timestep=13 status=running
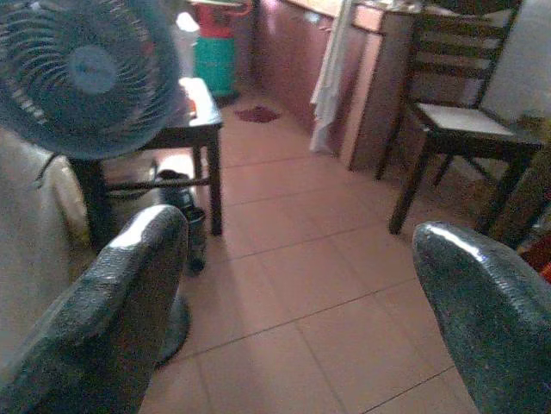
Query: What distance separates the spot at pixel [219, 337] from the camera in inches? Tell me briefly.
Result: 34.8 in, roughly.
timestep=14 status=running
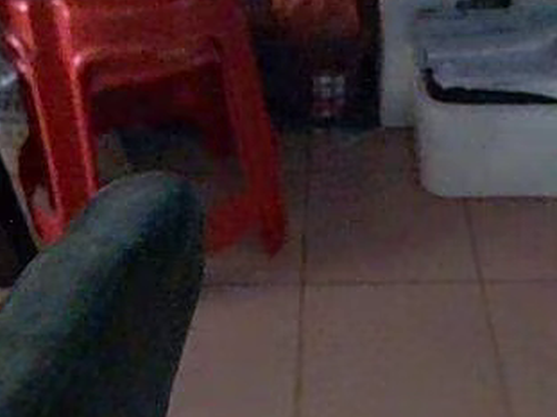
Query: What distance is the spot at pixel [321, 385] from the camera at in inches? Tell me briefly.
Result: 38.2 in.
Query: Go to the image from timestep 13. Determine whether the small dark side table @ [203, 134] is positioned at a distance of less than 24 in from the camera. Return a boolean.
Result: false
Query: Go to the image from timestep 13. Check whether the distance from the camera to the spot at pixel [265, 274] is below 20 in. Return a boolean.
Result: false
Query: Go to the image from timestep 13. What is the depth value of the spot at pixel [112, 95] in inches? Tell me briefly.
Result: I'd say 18.6 in.
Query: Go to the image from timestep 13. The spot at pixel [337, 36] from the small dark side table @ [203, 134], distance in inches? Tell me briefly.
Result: About 32.5 in, straight-line.
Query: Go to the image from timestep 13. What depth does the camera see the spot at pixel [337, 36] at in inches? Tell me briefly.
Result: 56.1 in from the camera.
